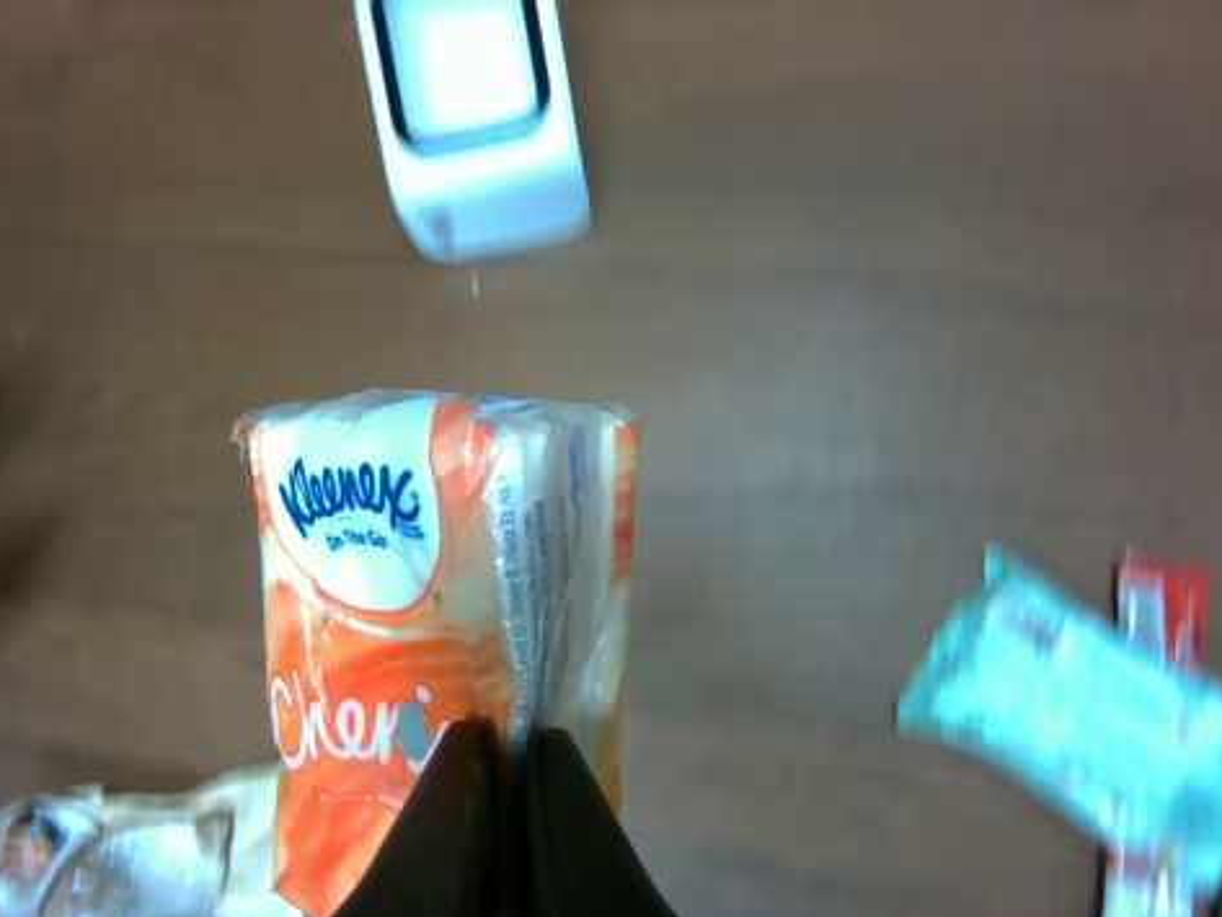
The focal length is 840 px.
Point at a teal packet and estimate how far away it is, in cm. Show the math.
Pixel: (1161, 758)
Edge pixels: (1075, 821), (1164, 663)
Apparent size = √((1164 - 1075)² + (821 - 663)²) = 181 px
Actual size ≈ 7.2 cm
Distance from the camera = focal length · actual size / apparent size = 840 · 7.2 / 181 = 33.4 cm
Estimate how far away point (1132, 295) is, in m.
0.372
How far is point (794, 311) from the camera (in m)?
0.401
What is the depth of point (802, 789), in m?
0.363
